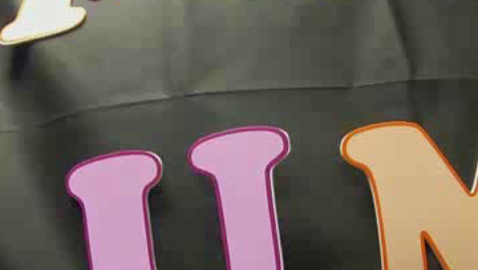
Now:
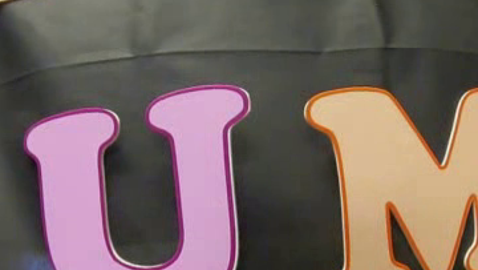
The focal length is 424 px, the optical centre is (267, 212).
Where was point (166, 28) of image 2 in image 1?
[199, 67]
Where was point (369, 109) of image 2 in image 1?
[402, 143]
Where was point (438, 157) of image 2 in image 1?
[468, 185]
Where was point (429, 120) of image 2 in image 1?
[457, 149]
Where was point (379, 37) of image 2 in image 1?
[405, 70]
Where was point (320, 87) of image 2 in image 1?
[353, 123]
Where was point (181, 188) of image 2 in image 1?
[226, 226]
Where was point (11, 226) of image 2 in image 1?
[56, 265]
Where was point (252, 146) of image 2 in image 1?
[293, 184]
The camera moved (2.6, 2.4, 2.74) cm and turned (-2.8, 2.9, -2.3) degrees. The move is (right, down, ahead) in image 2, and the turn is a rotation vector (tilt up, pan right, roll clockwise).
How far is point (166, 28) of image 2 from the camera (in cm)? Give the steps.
In image 1: (199, 67)
Lens distortion: too large to triangulate
Depth ~ 57.2 cm
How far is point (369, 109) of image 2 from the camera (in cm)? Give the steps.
In image 1: (402, 143)
Lens distortion: too large to triangulate
Depth ~ 53.4 cm
